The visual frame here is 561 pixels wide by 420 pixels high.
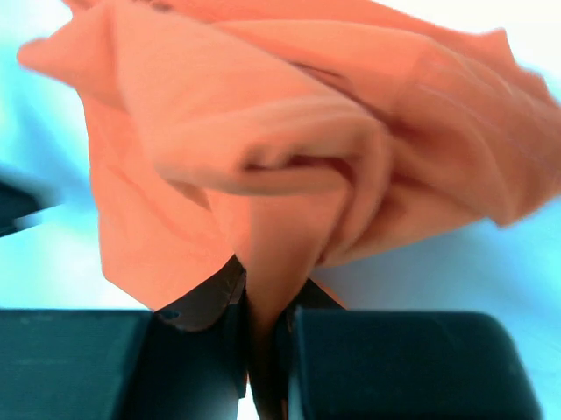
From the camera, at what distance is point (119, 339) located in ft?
0.110

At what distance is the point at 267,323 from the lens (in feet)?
0.289

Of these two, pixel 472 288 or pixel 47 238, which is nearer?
pixel 472 288

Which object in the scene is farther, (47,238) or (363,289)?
(47,238)

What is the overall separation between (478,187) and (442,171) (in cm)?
1.4

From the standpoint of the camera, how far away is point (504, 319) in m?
0.154

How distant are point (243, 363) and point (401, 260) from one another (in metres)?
0.108

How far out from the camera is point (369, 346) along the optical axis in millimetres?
33

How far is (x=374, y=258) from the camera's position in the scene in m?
0.175

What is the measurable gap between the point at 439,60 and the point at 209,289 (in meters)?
0.109

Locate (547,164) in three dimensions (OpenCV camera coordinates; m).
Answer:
(0.094, -0.018, 0.120)

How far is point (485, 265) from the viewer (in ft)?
0.496

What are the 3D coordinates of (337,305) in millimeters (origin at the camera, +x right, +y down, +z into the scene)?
(14, 22, 84)

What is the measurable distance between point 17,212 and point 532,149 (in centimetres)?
32.3

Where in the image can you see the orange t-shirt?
(264,157)

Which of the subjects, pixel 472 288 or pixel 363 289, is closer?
pixel 472 288

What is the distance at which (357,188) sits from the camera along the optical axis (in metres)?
0.126

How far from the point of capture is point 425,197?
132mm
